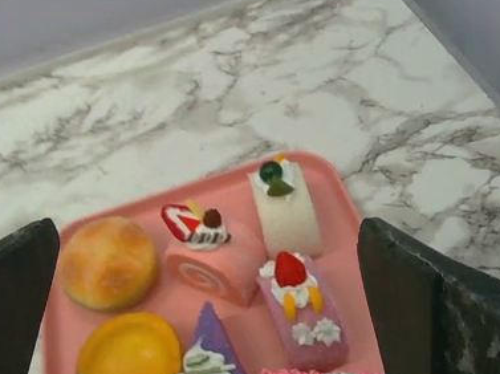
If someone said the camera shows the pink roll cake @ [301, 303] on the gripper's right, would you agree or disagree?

agree

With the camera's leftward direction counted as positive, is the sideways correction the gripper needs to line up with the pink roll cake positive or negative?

negative

